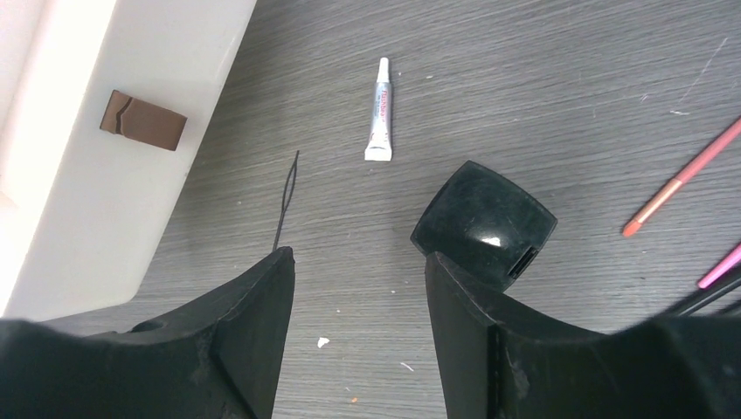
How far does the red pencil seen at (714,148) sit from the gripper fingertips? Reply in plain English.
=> The distance separating the red pencil seen at (714,148) from the fingertips is 7.7 inches.
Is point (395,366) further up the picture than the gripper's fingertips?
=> No.
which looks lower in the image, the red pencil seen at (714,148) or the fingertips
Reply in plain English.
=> In the image, the fingertips appear lower than the red pencil seen at (714,148).
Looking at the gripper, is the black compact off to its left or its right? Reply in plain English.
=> The side of the gripper that the black compact is on is the right.
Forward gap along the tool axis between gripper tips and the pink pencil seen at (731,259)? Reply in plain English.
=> The pink pencil seen at (731,259) lies ahead of the gripper tips, along the gripper axis, by 0.9 inches.
